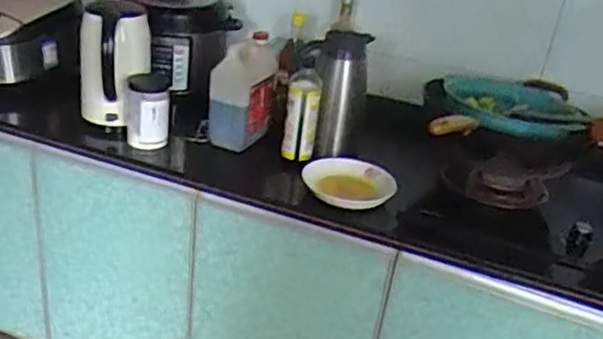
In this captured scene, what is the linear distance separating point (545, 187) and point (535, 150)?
9.4 cm

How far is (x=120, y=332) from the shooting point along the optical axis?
151.3 centimetres

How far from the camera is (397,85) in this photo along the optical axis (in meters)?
1.701

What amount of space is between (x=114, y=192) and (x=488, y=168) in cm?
75.9

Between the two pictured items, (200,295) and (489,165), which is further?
(200,295)

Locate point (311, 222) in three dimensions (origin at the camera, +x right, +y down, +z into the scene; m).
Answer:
(0.019, 0.100, 1.226)

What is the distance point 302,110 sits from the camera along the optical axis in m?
1.286

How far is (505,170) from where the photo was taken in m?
1.253

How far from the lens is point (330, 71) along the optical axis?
51.90 inches

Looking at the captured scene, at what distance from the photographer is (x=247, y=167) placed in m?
1.433

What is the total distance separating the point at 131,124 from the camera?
4.267ft

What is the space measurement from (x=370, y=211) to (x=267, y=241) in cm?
21.3

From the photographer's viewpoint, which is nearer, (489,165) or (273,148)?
(489,165)

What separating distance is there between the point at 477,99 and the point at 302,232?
47.8cm

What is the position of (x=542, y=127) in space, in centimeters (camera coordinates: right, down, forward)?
(43.7, -7.6, 121.2)

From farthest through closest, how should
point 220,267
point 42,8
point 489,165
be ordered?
1. point 42,8
2. point 220,267
3. point 489,165

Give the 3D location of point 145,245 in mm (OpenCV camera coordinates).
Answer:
(-343, 167, 1391)

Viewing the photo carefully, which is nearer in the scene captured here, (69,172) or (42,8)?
(69,172)

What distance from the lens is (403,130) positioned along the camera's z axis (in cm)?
148.5

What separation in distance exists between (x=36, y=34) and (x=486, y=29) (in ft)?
3.621

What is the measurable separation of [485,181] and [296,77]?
422mm

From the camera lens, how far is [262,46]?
1.346 m

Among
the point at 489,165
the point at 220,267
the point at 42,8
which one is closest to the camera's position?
the point at 489,165
